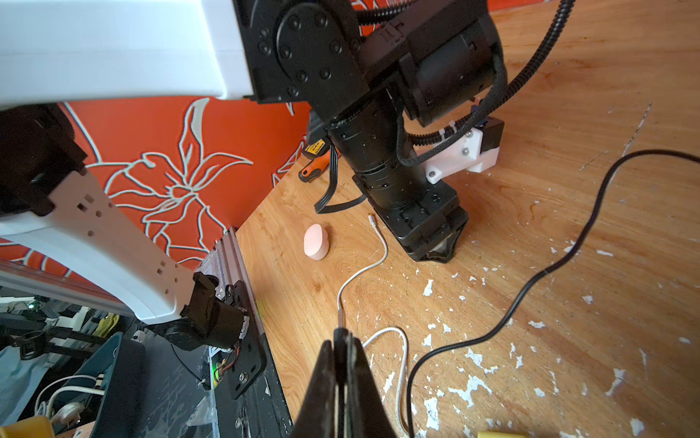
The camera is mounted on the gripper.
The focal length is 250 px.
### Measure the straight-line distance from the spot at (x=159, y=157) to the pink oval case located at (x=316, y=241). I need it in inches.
I get 16.6 inches.

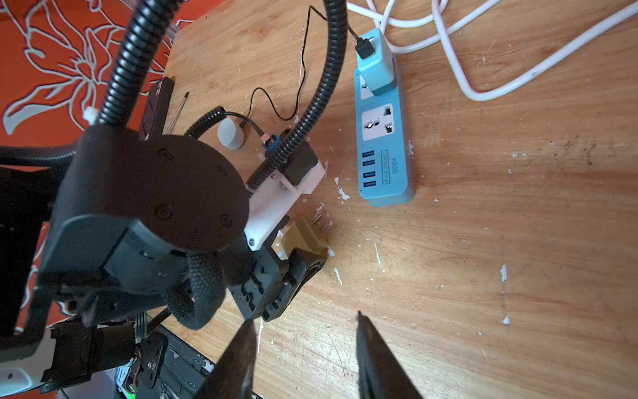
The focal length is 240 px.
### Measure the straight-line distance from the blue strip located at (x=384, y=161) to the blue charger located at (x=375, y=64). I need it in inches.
I get 3.4 inches.

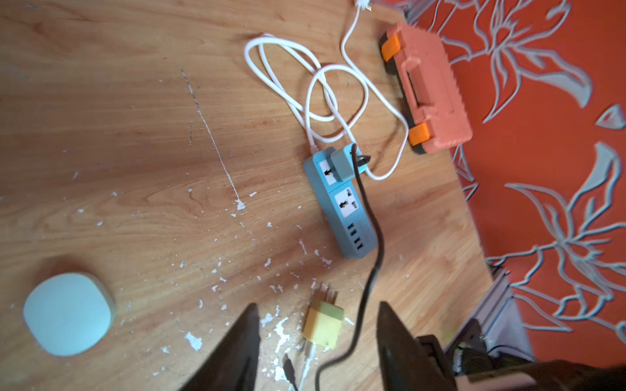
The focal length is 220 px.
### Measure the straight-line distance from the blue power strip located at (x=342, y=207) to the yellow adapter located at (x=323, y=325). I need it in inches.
I get 5.7 inches.

